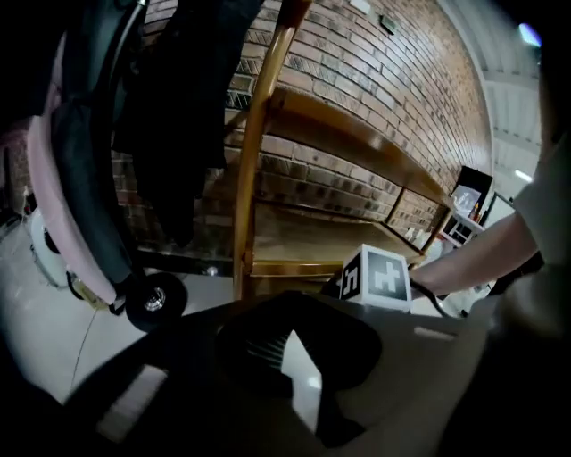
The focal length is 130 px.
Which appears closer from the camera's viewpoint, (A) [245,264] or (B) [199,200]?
(A) [245,264]

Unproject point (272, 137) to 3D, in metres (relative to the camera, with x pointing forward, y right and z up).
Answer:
(0.388, -0.049, 0.293)

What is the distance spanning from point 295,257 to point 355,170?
1.585 ft

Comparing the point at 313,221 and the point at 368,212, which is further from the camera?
the point at 368,212

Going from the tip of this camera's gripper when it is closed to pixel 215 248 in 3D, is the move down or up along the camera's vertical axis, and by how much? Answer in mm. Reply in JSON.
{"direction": "down", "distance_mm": 43}

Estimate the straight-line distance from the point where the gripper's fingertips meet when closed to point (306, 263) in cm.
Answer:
11.2

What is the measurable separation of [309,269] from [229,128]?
1.497 ft

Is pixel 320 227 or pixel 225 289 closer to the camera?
pixel 320 227

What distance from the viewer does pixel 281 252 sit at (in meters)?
0.251

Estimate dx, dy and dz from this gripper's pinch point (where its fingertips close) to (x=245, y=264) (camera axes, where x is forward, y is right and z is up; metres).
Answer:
(0.091, -0.074, -0.005)

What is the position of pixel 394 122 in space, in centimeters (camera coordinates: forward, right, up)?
(41.4, 47.8, 46.9)

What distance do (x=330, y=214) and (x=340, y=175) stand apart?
0.167 meters

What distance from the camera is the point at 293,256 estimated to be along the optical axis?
0.246 meters

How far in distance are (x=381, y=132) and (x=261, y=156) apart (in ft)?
1.691

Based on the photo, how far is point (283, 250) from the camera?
0.258m

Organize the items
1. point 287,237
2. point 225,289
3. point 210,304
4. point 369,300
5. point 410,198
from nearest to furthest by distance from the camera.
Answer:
1. point 369,300
2. point 287,237
3. point 210,304
4. point 225,289
5. point 410,198

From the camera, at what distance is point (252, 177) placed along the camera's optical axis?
0.148 meters

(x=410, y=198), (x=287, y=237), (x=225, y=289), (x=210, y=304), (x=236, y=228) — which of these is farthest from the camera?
(x=410, y=198)

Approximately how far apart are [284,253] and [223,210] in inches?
13.91

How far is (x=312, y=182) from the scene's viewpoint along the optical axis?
50.4cm

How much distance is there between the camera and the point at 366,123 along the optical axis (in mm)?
410

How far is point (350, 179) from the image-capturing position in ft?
1.736

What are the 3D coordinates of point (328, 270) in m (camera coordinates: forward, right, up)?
(0.233, 0.075, -0.078)

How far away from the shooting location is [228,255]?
0.598m

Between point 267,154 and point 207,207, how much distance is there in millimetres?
292

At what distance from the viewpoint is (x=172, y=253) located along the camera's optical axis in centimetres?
52.0

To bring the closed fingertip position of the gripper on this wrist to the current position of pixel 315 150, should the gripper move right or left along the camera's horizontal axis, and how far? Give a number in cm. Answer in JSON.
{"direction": "right", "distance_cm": 9.1}
